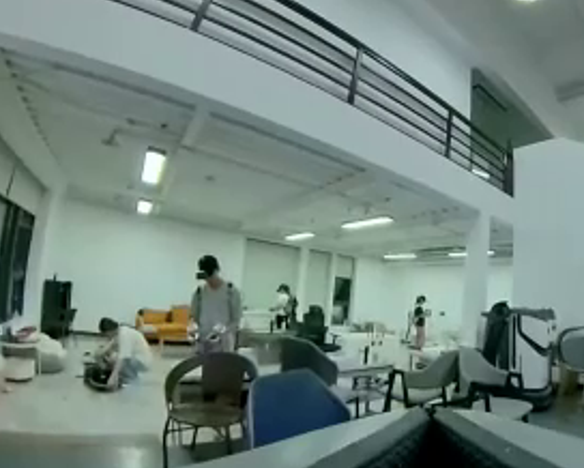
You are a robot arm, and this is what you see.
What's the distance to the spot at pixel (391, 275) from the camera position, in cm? 778.6 cm
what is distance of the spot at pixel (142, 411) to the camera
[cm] 349.7 cm
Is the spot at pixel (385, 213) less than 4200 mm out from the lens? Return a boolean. False
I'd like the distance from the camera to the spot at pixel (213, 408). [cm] 211.5 cm
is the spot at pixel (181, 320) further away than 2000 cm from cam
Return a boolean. False
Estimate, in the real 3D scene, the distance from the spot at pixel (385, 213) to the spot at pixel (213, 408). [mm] 4599 mm
